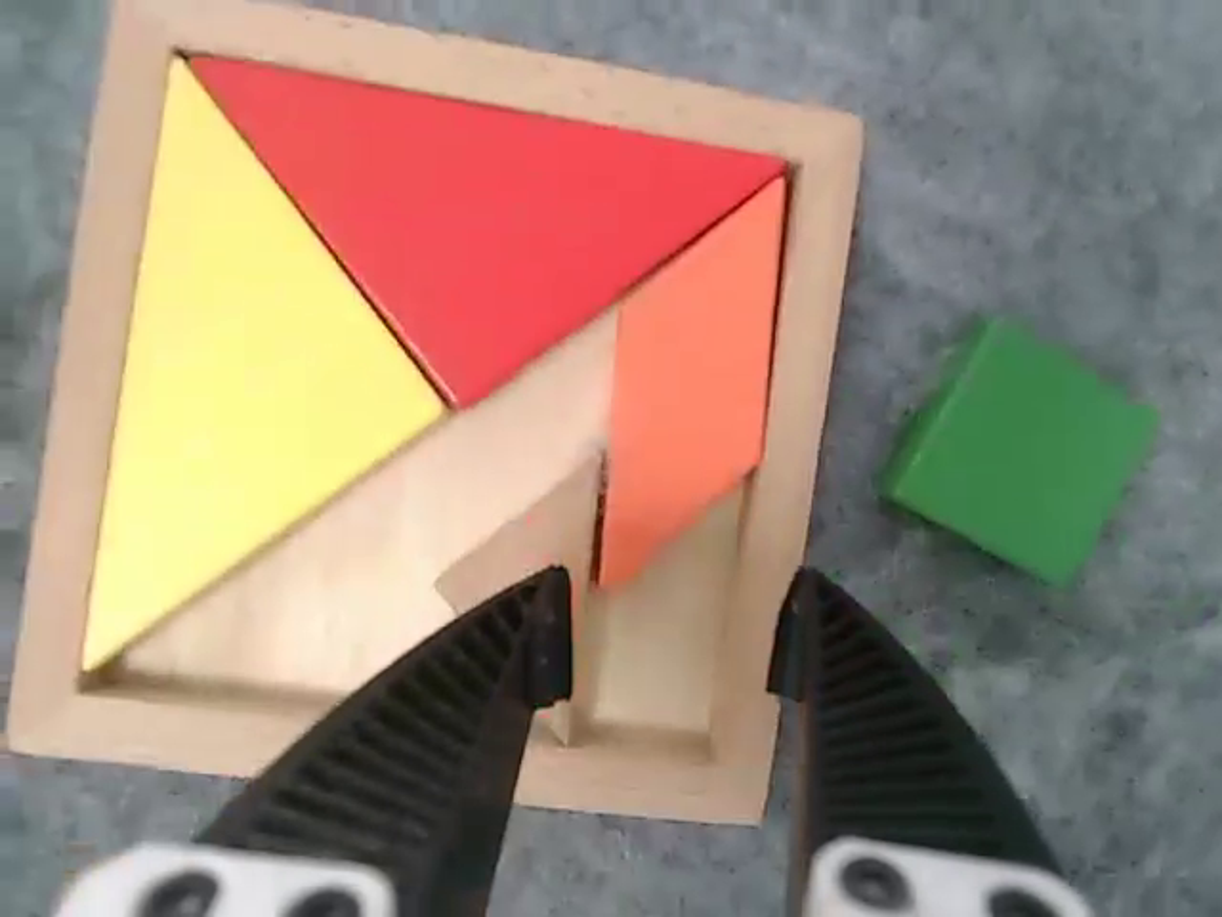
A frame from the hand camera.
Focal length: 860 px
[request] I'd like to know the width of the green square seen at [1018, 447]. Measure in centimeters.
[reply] Around 3.8 centimeters across.
